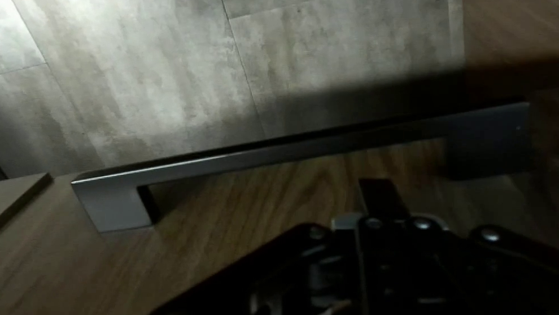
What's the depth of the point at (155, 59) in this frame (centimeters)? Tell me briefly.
The distance from the camera to the point at (155, 59) is 116.4 centimeters.

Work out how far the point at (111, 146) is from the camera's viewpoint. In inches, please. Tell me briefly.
The distance from the camera to the point at (111, 146) is 51.4 inches.

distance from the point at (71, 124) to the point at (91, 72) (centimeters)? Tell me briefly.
The distance from the point at (71, 124) to the point at (91, 72) is 18.8 centimeters.

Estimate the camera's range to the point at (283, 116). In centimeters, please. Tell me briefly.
From the lens, the point at (283, 116) is about 120.7 centimeters away.

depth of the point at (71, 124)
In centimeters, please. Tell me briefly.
Seen from the camera, the point at (71, 124) lies at a depth of 128.3 centimeters.

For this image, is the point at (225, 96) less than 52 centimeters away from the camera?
No

